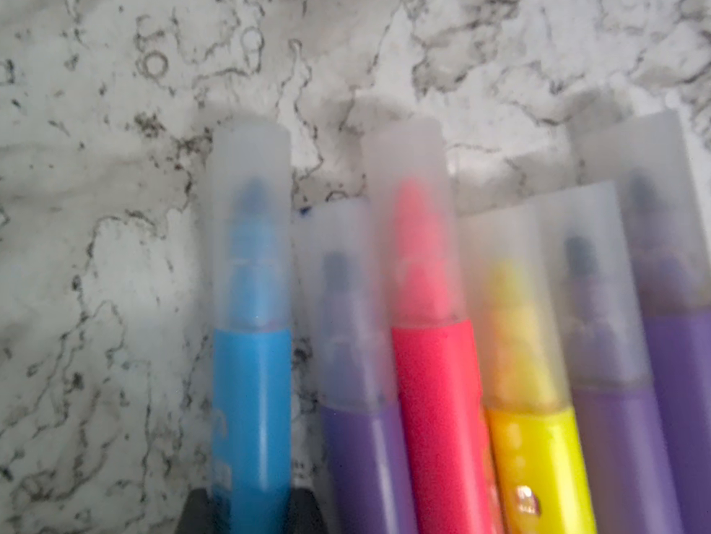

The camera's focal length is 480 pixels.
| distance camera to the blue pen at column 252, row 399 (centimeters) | 8.8 |
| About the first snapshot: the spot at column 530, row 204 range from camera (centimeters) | 11.1 |
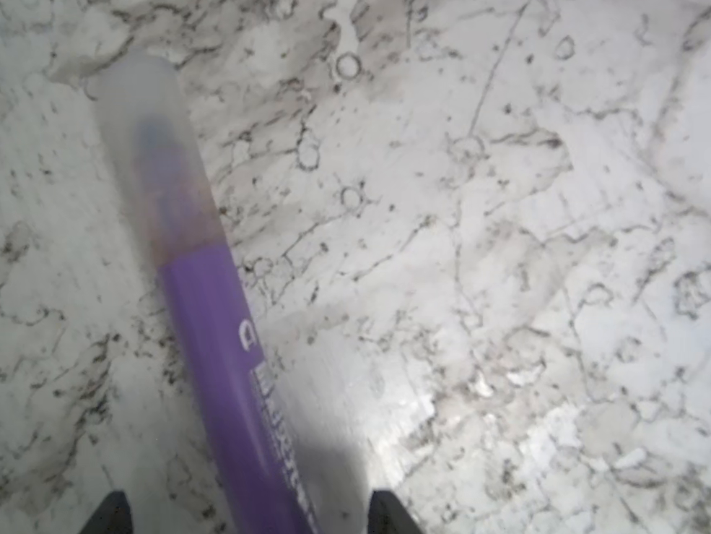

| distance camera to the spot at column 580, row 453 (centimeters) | 12.1 |
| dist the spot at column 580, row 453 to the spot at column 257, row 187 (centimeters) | 8.8 |
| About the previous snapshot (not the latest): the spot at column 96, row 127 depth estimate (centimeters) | 8.8 |
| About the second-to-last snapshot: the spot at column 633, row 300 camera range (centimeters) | 11.1 |
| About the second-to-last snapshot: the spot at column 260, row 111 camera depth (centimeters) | 9.6 |
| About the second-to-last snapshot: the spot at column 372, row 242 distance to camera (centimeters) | 10.0 |
